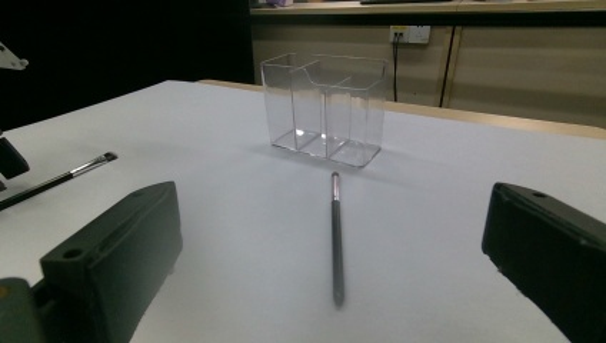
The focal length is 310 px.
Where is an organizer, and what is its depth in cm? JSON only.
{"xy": [325, 89], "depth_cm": 30.5}
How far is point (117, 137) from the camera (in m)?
0.44
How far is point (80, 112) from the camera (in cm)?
55.3
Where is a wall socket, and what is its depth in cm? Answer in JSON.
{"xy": [415, 33], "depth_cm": 136.7}
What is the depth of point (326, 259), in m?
0.22
